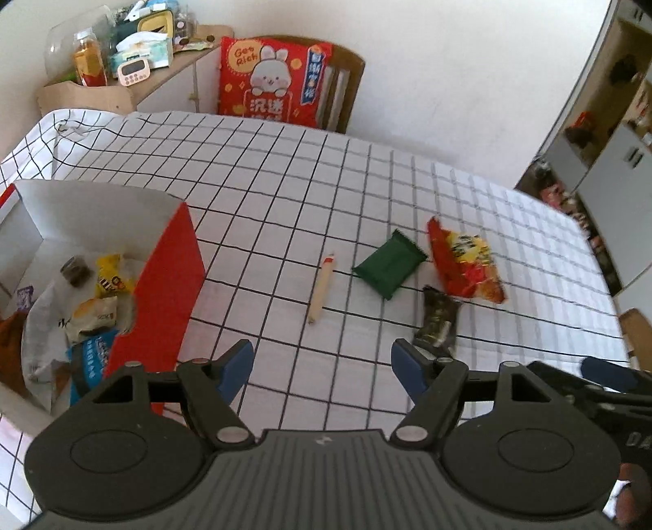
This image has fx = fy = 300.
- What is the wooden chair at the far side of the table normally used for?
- It is normally used for sitting on, for example while at the table.
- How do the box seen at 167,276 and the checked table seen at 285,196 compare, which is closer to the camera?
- the box
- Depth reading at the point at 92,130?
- 41 centimetres
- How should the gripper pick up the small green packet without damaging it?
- Close on it gently from opposite sides and squeeze only enough to lift it, so the wrapper doesn't tear and the contents aren't crushed.
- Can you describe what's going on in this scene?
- A dark gripper with blue tips reaches over a table covered with a white cloth with a black grid pattern, where several small packaged items are lying. An open box with a red outside and more packets in it sits on the left. Behind the table are a wooden chair with a red bag showing a cartoon rabbit, and a cabinet with assorted items on top.
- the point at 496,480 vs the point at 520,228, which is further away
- the point at 520,228
